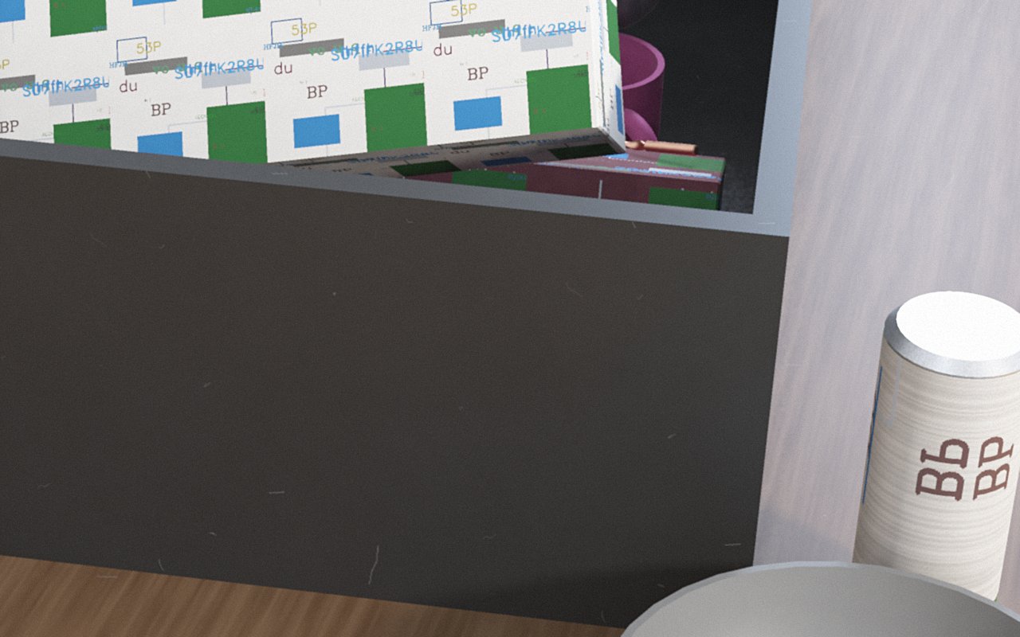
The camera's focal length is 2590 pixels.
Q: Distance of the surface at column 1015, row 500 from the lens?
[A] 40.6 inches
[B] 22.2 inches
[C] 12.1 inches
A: [A]
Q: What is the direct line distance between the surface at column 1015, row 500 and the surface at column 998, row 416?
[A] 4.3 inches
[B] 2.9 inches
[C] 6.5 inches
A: [C]
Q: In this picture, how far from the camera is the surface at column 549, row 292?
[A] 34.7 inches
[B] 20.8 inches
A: [A]
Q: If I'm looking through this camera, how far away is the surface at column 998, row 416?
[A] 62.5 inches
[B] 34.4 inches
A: [B]
